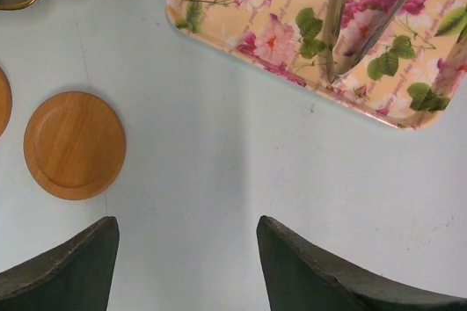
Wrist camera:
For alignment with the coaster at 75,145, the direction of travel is left.
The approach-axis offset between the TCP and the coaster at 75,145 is 12.3 cm.
